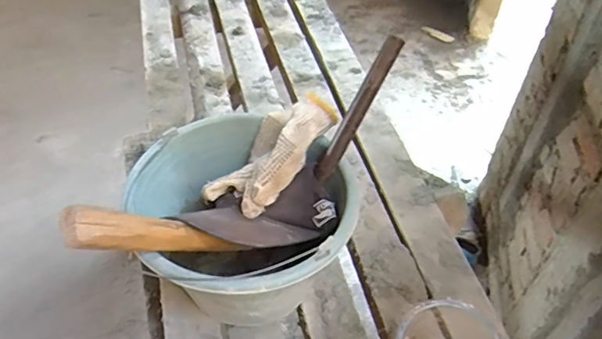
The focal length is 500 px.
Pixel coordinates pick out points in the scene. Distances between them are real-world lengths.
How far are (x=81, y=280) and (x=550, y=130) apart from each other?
1.383 meters

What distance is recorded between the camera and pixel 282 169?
1.789 feet

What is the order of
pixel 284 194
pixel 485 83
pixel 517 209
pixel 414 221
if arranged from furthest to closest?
pixel 485 83, pixel 517 209, pixel 414 221, pixel 284 194

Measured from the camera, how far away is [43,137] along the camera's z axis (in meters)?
1.965

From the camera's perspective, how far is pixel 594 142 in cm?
103.0

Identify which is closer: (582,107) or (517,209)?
(582,107)

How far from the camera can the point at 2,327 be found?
147.6cm

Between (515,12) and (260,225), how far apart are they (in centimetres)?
232.3

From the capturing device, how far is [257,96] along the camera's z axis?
91.2 cm

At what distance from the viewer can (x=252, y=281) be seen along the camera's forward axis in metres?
0.464

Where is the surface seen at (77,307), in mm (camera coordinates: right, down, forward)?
(-665, 411, 1500)

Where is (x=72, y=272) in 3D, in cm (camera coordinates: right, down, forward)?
(-69.6, 31.3, 153.3)

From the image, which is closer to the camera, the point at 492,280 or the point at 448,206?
the point at 448,206

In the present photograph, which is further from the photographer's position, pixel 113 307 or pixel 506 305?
pixel 113 307

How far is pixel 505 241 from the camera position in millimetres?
1459

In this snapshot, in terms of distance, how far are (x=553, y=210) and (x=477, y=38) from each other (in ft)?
5.315

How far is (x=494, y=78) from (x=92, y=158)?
5.963ft

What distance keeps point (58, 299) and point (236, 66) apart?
0.998m

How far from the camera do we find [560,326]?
100.9cm

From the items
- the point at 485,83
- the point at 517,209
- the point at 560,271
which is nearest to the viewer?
the point at 560,271

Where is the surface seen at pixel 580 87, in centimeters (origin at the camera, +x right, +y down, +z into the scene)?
(61.8, -18.2, 111.5)

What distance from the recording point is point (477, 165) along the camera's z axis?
1.986 m
